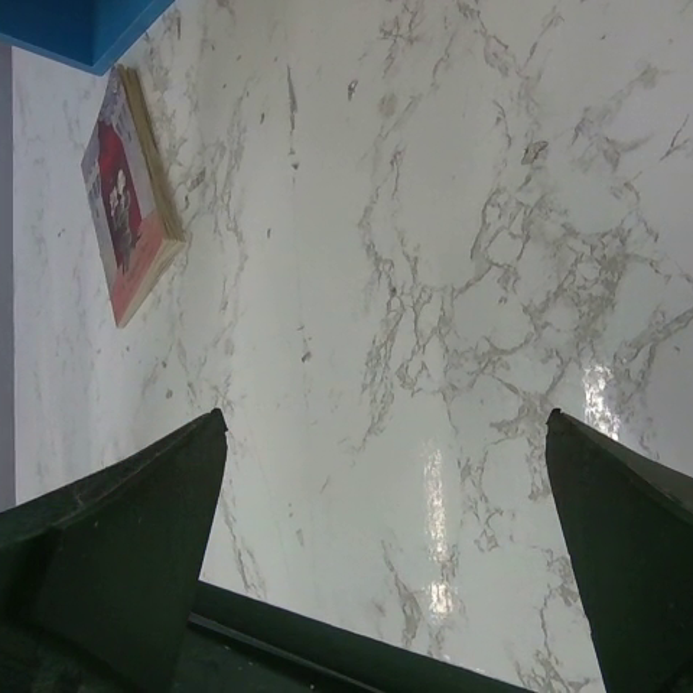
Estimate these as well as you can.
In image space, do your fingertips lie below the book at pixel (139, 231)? Yes.
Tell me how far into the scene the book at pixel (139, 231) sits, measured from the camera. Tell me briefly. Close to 464 mm.
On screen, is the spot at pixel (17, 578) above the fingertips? No.
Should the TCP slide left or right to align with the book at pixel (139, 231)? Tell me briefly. My answer: left.
